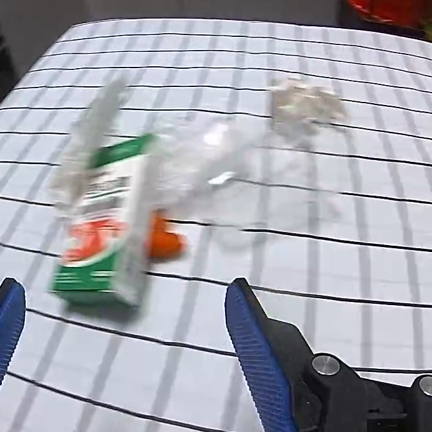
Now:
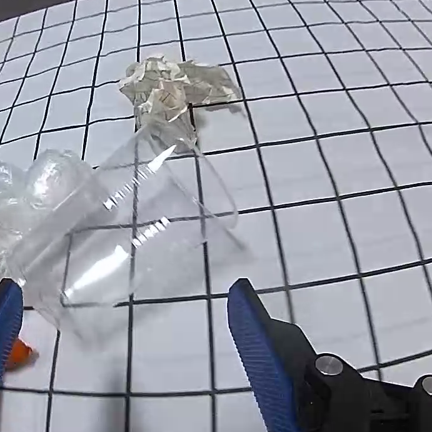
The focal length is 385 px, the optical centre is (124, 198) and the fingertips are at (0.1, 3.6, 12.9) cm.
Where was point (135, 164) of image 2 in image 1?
[269, 147]
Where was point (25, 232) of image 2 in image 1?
[195, 165]
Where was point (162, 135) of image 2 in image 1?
[290, 133]
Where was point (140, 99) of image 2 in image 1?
[280, 103]
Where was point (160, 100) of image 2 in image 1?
[293, 108]
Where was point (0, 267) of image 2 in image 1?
[173, 184]
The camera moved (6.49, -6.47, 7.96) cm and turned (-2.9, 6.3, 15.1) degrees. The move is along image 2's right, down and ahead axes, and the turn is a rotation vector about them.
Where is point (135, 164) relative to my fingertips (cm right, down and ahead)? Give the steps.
Same point in image 1: (269, 147)
Lens distortion: too large to triangulate
Estimated depth ≈ 24.7 cm
Right of the camera = (x - centre x) * depth / focal length = (135 - 124) * 24.7 / 385 = 0.7 cm
Down from the camera = (y - centre y) * depth / focal length = (164 - 198) * 24.7 / 385 = -2.2 cm
Offset = (right, down, depth) - fingertips = (0.7, -2.2, 24.7) - (0.1, 3.6, 12.9) = (0.6, -5.8, 11.8) cm
If I closed now, would that point be between the fingertips? no
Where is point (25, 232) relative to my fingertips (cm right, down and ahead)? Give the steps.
Same point in image 1: (195, 165)
Lens distortion: small
Corrected for the turn = (195, 165) rotated by (2.9, -6.3, -15.1) degrees = (139, 134)
Shift in x = 139 - 25 = 114 px
Pixels from centre = 139 - 124 = 15 px
Depth = (focal length * move right - pixels from centre * move ahead) / shift = (385 * 6.49 - 15 * 7.96) / 114 = (2498.65 - 119.4) / 114 = 2379.25 / 114 = 20.9 cm
Right of the camera = (x - centre x) * depth / focal length = (25 - 124) * 20.9 / 385 = -5.4 cm
Down from the camera = (y - centre y) * depth / focal length = (232 - 198) * 20.9 / 385 = 1.8 cm
Offset = (right, down, depth) - fingertips = (-5.4, 1.8, 20.9) - (0.1, 3.6, 12.9) = (-5.5, -1.8, 8.0) cm
If I closed now, would that point be between the fingertips? no
